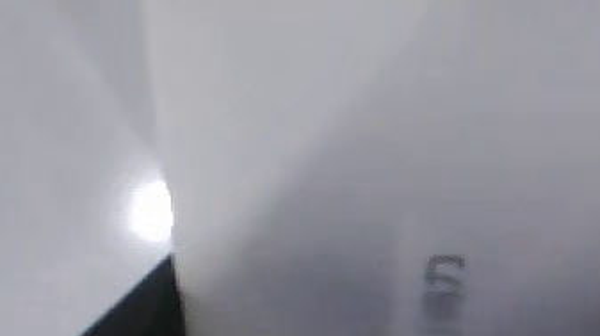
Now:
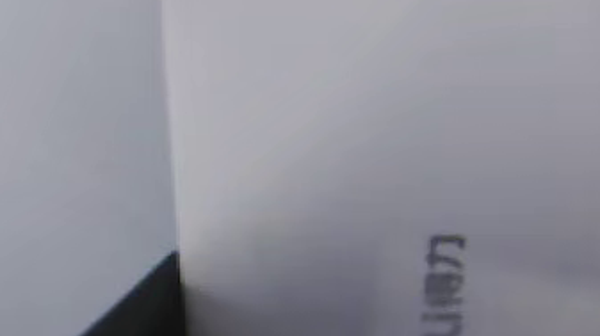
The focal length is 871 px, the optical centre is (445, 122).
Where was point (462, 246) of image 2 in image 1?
moved
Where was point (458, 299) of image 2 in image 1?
moved
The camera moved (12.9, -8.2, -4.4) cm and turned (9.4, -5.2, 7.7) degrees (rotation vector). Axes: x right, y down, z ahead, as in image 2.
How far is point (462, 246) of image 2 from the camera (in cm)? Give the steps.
In image 1: it moved, so can't triangulate
Estimated depth ~ 9.8 cm
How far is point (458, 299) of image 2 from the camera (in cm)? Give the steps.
In image 1: it moved, so can't triangulate
Estimated depth ~ 10.0 cm
